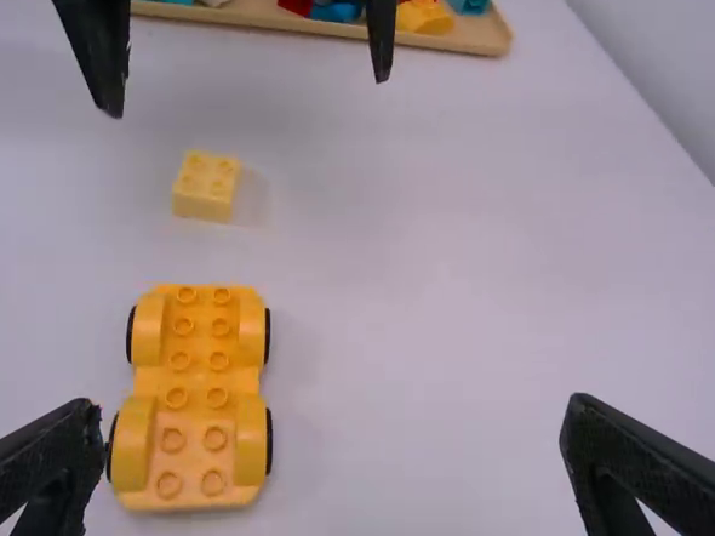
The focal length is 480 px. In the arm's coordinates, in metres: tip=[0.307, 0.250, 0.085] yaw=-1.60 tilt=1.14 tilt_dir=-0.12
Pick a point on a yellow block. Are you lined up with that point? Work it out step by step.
Yellow block: at (206, 186)
Spot straight below the gripper: (271, 526)
Gap right in the picture ≈ -0.051 m
Gap up in the picture ≈ 0.162 m
Picture right, in the arm's axes = (cos(yaw), sin(yaw)) = (cos(-1.60), sin(-1.60)) = (-0.029, -1.000)
Picture up, in the arm's axes = (-sin(yaw), cos(yaw)) = (1.000, -0.029)
Move = gap right * picture right + gap up * picture up = -0.051 * (-0.029, -1.000) + 0.162 * (1.000, -0.029) = (0.163, 0.046) m
Target = tip + move = (0.307, 0.250) + (0.163, 0.046) = (0.470, 0.296) m
Distance to move = sqrt(0.163^2 + 0.046^2) = 0.169 m
Lined up (within 0.02 m)? 0.169 >= 0.02, so no
